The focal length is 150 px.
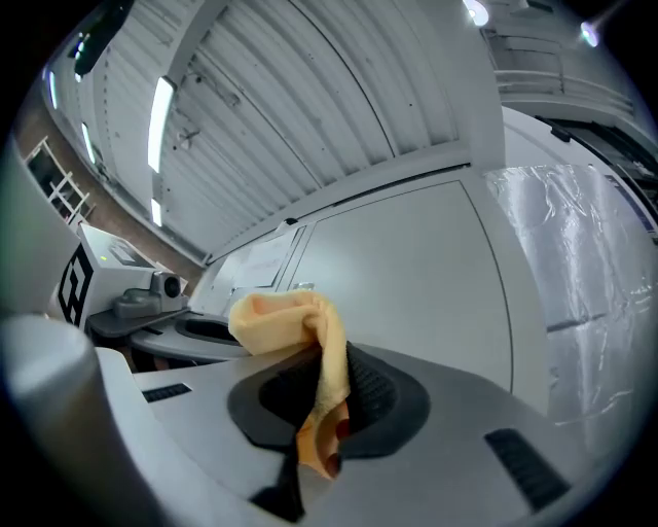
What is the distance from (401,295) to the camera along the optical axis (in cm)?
13.6

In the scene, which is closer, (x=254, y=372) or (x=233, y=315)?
(x=254, y=372)

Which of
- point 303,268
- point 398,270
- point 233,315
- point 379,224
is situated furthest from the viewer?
point 303,268

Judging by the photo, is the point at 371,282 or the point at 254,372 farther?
the point at 371,282

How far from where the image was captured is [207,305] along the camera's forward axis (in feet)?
1.642

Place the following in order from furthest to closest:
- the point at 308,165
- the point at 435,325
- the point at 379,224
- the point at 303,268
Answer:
the point at 308,165, the point at 303,268, the point at 379,224, the point at 435,325

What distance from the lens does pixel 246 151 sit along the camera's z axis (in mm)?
1238

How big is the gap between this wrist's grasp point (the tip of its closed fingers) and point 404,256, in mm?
116

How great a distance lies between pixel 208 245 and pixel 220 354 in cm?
485.1

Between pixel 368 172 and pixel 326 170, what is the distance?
398 mm

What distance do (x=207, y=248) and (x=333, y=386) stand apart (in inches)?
206.22

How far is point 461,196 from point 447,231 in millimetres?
62

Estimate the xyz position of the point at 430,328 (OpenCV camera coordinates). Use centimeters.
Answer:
(7.7, 5.1, 10.6)

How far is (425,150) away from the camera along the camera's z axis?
87.0 centimetres

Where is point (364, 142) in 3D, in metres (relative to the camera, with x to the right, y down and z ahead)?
(0.248, -0.934, 1.004)

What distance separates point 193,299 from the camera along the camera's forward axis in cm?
344.3

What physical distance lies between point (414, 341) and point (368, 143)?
4.428ft

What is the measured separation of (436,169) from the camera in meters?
0.838

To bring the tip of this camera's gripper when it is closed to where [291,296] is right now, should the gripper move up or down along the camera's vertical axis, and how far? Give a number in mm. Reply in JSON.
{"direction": "up", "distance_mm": 30}

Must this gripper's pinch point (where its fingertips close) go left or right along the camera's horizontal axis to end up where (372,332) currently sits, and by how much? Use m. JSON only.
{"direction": "right", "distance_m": 0.044}

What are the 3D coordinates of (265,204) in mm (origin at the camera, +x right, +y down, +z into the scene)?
(-852, -776, 1850)

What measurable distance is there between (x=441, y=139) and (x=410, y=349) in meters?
1.383

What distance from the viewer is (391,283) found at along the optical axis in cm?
15.0

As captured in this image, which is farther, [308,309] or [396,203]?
[396,203]

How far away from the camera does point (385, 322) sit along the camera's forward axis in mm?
131

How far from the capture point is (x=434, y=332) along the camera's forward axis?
0.337 ft

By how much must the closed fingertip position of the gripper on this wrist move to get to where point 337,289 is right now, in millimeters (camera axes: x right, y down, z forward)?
(14, -23, 78)
